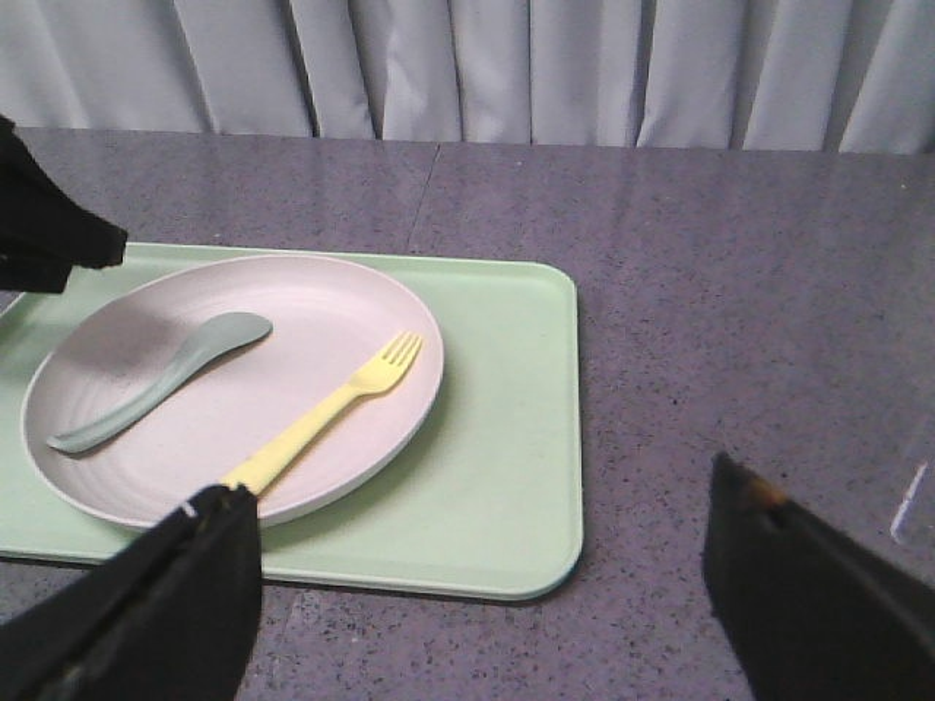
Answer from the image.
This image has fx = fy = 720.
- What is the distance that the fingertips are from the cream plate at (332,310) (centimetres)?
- Something like 37.6 cm.
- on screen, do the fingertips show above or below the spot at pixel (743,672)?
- In the image, the fingertips are above the spot at pixel (743,672).
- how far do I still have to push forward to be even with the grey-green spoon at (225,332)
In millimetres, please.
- I'd say 320 mm.
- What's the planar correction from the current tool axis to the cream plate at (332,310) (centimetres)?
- It's 9.2 cm left and 8.2 cm down.
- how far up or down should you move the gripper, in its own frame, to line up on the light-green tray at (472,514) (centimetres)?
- Move the gripper 13.9 cm down.
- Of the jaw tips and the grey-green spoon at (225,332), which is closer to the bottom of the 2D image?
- The jaw tips are closer to the bottom edge than the grey-green spoon at (225,332).
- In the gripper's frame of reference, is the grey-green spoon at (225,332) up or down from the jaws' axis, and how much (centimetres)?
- The gripper should go 8.5 cm down.
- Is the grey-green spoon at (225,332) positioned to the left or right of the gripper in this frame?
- Left, as far as I can tell.
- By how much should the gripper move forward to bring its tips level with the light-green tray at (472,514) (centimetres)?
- That'd be 20.5 cm.
